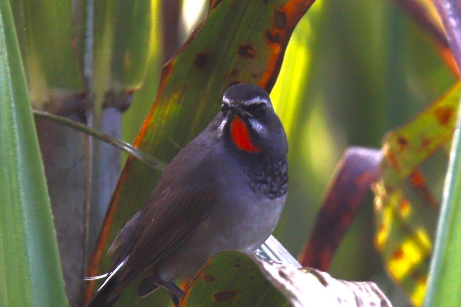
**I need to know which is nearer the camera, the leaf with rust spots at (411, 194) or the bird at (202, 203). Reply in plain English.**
The bird is in front.

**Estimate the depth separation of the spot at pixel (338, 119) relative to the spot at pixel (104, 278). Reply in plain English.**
The gap is 26.2cm.

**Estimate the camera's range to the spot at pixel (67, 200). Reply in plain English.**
The camera is 39.1cm from the spot at pixel (67, 200).

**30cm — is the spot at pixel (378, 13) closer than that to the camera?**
No.

